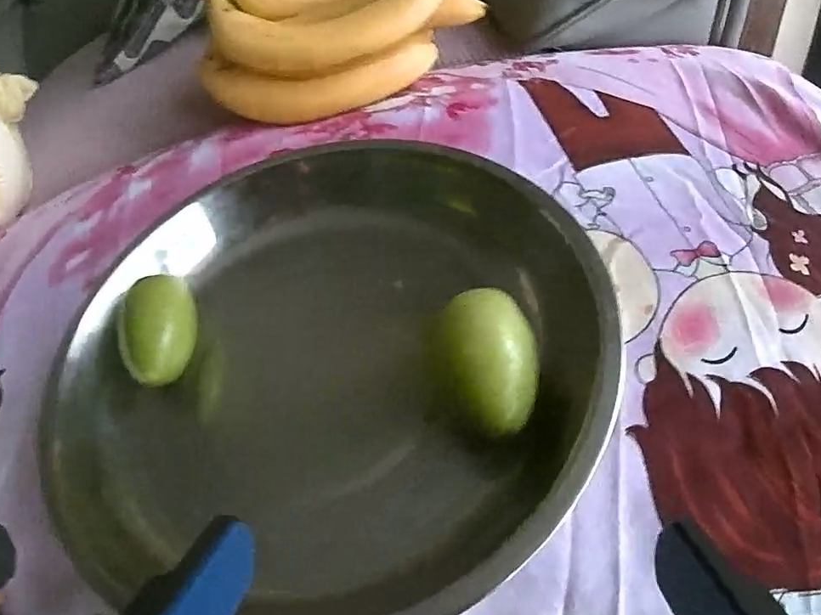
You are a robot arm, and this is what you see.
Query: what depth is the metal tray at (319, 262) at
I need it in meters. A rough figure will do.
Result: Estimated at 0.25 meters.
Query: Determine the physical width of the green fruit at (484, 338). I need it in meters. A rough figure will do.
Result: I'd estimate 0.04 meters.
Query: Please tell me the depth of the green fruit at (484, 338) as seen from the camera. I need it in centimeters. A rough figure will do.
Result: Looks like 18 centimeters.
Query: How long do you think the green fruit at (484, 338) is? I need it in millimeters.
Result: Looks like 53 millimeters.
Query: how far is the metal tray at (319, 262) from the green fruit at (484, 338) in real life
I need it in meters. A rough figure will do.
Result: About 0.11 meters, straight-line.
